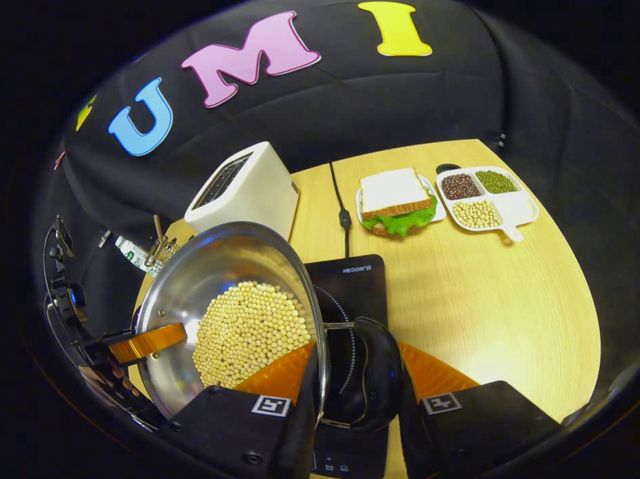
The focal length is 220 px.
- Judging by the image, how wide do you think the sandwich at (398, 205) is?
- 4.4 inches or so.
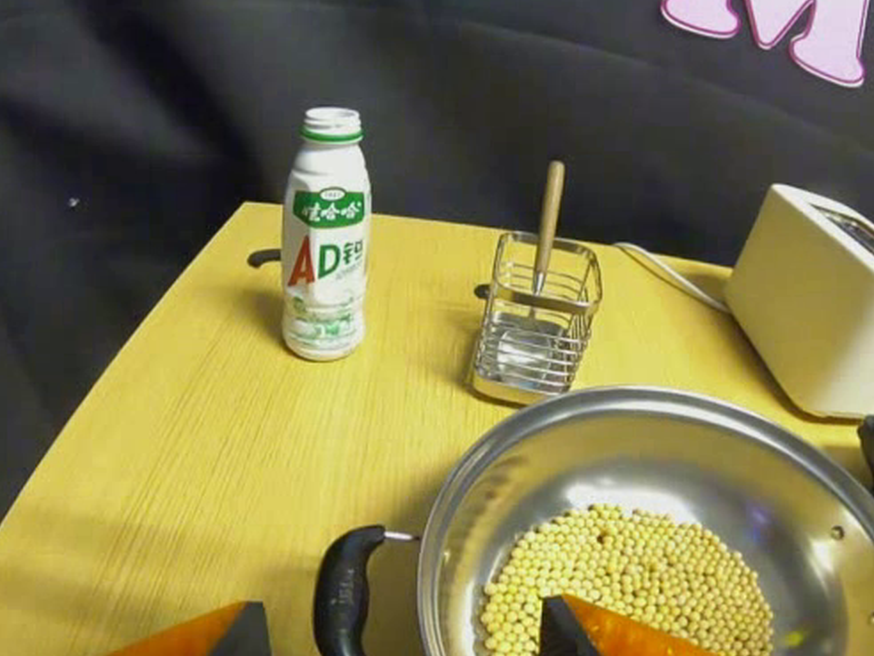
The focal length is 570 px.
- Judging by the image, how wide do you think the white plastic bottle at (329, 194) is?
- 2.3 inches or so.
